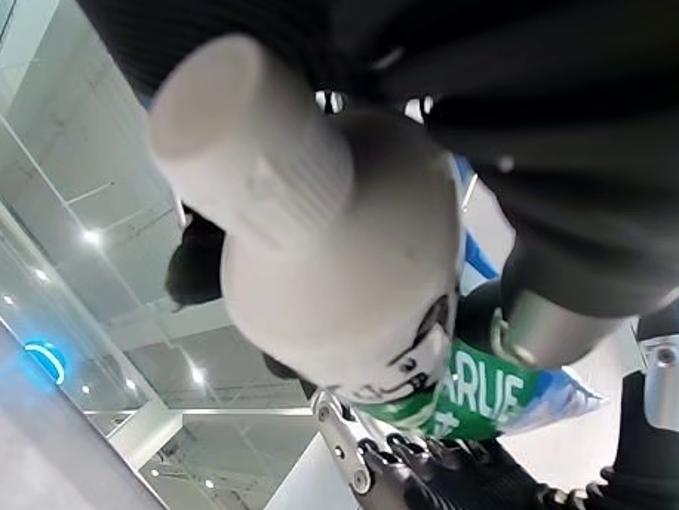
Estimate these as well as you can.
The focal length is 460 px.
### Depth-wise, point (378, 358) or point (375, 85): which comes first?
point (375, 85)

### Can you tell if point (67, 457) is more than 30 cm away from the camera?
Yes

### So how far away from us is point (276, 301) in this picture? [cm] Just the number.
8.3

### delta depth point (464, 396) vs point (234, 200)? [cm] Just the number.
6.4

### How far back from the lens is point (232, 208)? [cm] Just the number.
6.7

